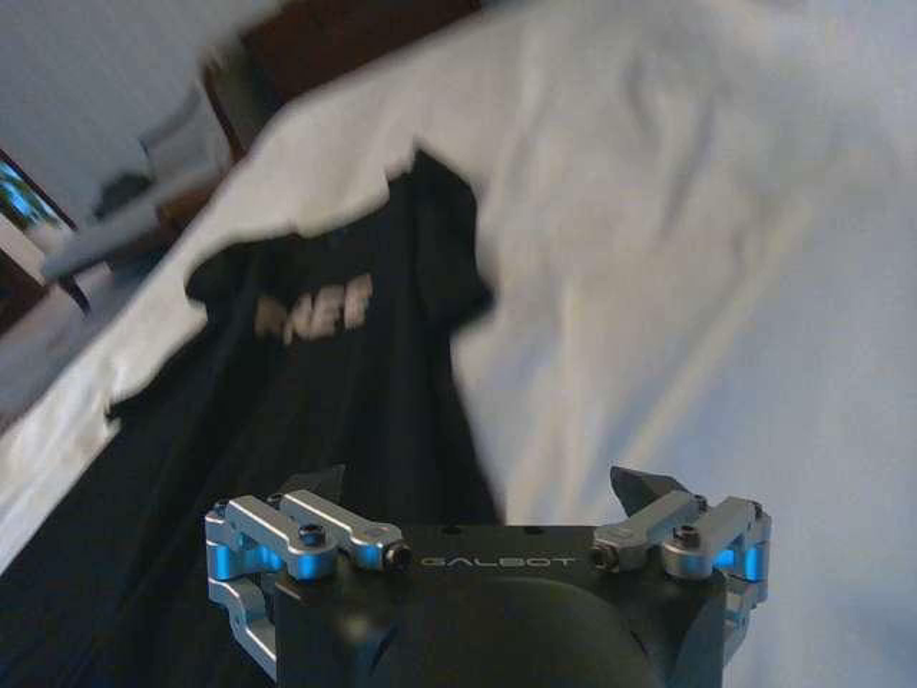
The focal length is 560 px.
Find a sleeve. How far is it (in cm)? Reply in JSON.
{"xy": [456, 293], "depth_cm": 46.5}
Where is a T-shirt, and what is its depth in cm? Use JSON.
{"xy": [317, 366], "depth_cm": 48.4}
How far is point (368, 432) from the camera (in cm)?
38.9
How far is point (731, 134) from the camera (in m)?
0.463
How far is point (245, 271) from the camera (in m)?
0.672
